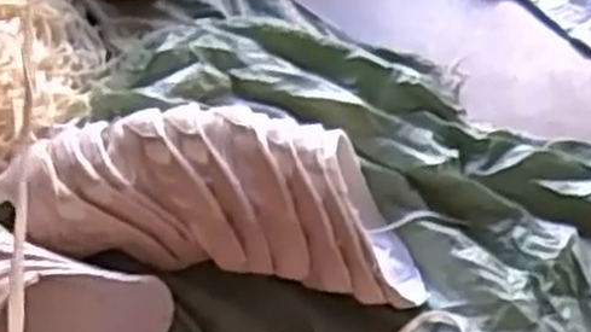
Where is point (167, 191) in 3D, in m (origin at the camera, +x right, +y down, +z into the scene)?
(-0.137, 0.027, 0.988)

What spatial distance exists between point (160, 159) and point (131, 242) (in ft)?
0.332

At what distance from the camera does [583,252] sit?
107.3 centimetres

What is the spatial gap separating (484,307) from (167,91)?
45.5cm

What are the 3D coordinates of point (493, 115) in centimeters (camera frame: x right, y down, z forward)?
(27.5, -7.0, 128.1)

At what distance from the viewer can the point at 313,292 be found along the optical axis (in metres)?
1.022

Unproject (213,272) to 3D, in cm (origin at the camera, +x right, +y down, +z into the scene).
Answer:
(-9.2, 11.9, 103.1)

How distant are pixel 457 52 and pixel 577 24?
0.631 ft

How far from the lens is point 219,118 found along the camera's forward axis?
1025mm

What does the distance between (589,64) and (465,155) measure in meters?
0.307

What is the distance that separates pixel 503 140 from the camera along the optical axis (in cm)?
116.6

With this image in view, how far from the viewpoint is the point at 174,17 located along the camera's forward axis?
1309mm

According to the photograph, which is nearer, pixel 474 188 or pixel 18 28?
pixel 474 188

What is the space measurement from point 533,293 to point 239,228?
33.8 centimetres

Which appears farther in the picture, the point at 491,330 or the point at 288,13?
the point at 288,13

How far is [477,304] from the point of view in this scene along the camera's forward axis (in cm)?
102.8

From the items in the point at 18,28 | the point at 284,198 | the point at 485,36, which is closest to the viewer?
the point at 284,198

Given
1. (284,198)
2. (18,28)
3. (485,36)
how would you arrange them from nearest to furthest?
(284,198), (18,28), (485,36)

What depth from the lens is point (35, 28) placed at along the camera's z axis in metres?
1.229

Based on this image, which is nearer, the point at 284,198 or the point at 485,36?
the point at 284,198

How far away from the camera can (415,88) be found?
120.3 cm

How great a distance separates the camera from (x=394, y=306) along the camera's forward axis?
1.019 metres

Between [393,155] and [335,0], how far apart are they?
0.394 m
